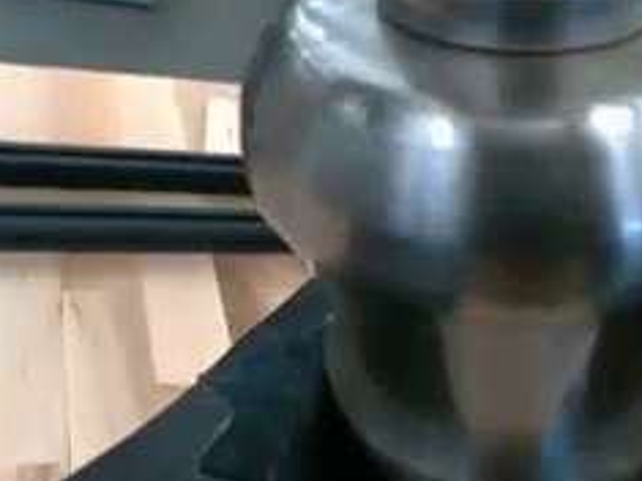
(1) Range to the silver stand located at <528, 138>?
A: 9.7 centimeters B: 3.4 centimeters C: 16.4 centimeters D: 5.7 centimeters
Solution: D
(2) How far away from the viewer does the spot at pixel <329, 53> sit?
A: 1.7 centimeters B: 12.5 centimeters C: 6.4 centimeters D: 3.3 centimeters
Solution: C
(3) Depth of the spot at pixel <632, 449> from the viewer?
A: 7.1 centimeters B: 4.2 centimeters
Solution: A
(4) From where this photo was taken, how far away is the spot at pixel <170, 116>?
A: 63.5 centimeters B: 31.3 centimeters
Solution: A
